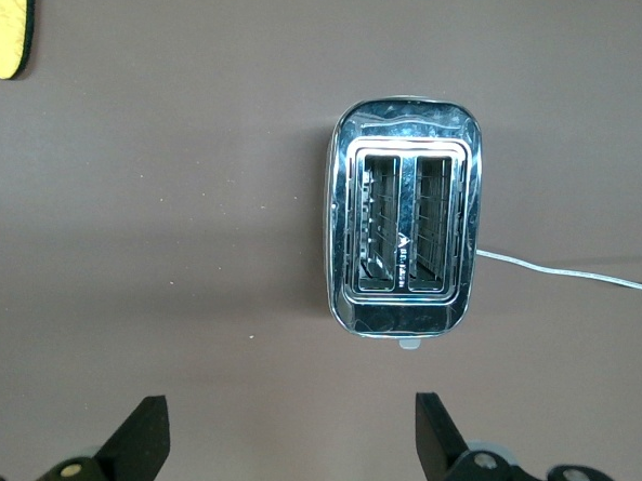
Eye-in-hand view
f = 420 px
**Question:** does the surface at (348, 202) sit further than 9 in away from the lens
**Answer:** yes

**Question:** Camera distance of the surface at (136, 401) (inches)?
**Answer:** 24.9

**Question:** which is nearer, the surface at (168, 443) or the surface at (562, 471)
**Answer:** surface at (562, 471)

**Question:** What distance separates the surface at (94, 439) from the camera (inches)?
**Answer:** 25.2

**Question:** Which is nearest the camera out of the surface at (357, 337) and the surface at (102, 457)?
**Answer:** surface at (102, 457)

